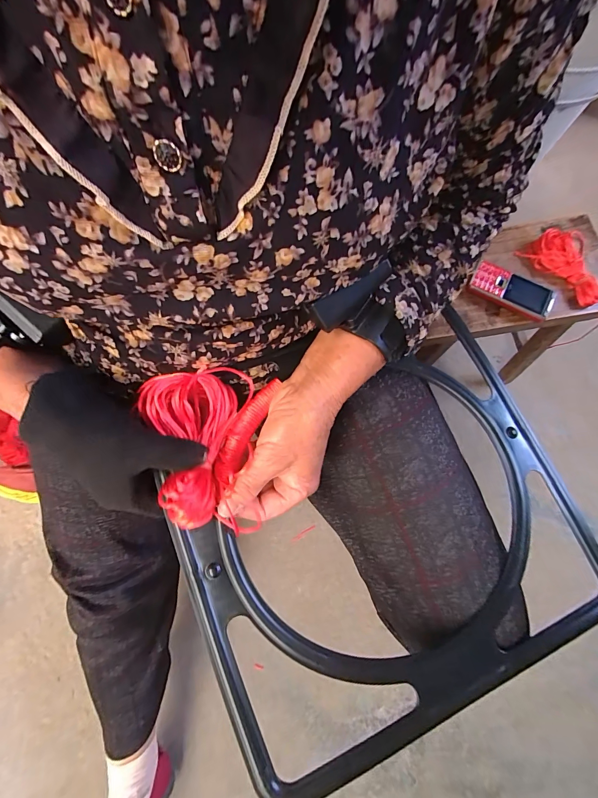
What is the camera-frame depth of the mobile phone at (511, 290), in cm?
54.6
